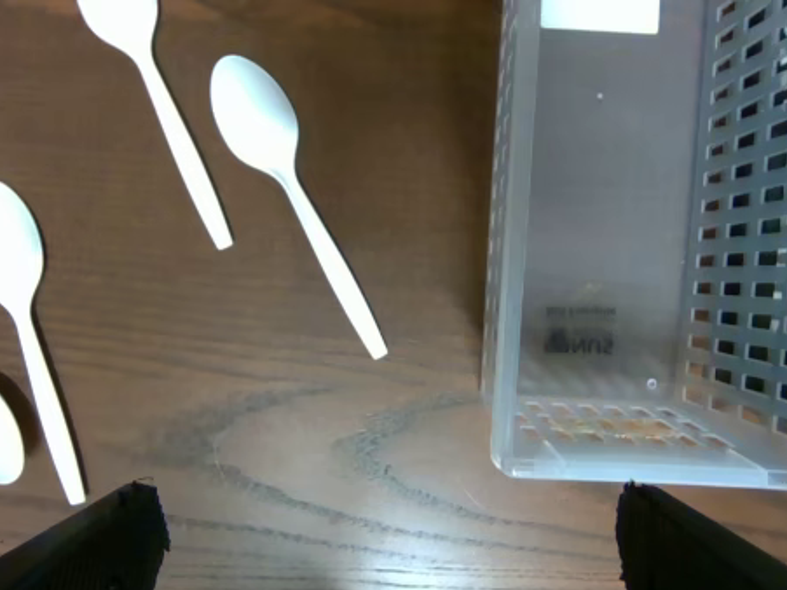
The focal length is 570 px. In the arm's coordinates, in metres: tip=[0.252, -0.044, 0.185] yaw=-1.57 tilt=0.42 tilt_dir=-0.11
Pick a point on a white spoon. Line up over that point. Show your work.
White spoon: pixel (253, 114)
Spot straight below the gripper: (365, 365)
Offset right in the picture ≈ -0.056 m
Offset up in the picture ≈ 0.126 m
Picture right, in the arm's axes = (cos(yaw), sin(yaw)) = (cos(-1.57), sin(-1.57)) = (0.001, -1.000)
Picture up, in the arm's axes = (-sin(yaw), cos(yaw)) = (1.000, 0.001)
Move = offset right × picture right + offset up × picture up = -0.056 × (0.001, -1.000) + 0.126 × (1.000, 0.001) = (0.126, 0.056) m
Target = tip + move = (0.252, -0.044) + (0.126, 0.056) = (0.378, 0.012) m
Distance to move = √(0.126² + 0.056²) = 0.138 m
Lined up to begin with (within 0.02 m)? 0.138 ≥ 0.02, so no
